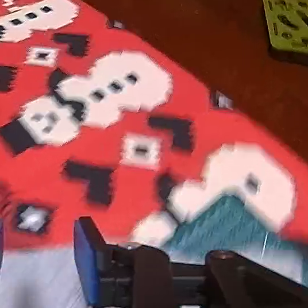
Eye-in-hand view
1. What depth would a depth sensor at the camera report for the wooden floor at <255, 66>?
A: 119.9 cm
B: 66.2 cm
A
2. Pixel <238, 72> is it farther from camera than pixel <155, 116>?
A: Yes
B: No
A
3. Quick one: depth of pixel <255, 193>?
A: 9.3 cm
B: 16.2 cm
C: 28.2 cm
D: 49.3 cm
C
